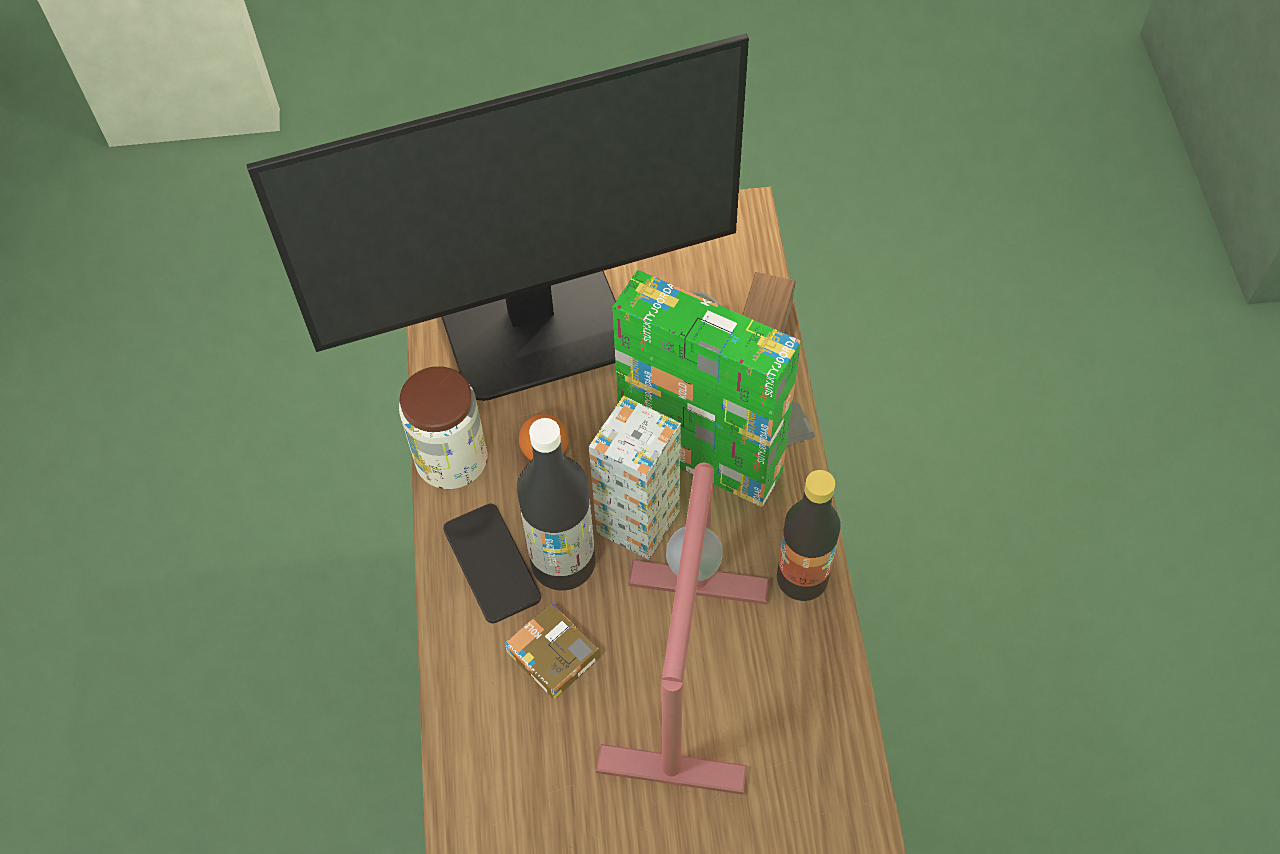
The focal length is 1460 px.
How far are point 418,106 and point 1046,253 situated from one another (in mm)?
1291

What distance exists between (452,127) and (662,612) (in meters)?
0.590

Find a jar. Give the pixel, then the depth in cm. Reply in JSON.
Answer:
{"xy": [443, 427], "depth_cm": 163.5}

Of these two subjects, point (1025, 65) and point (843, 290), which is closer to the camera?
point (843, 290)

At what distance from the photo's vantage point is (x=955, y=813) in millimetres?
2235

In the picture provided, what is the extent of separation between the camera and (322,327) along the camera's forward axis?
67.69 inches

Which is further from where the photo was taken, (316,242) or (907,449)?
(907,449)

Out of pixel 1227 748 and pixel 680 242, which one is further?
pixel 1227 748

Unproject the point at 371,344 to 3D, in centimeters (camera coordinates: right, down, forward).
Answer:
(-49.7, -15.3, 269.3)

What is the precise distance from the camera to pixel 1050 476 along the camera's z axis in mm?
2530

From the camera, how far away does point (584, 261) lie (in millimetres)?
1781

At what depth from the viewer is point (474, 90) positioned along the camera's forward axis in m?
3.010

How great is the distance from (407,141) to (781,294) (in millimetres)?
549

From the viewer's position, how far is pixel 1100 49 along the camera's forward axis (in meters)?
3.041

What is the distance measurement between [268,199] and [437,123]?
19.3 cm

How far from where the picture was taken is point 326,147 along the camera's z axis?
1.481 meters

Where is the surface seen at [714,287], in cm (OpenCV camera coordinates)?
(9.7, -18.2, 190.3)

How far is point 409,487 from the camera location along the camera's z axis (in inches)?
99.95
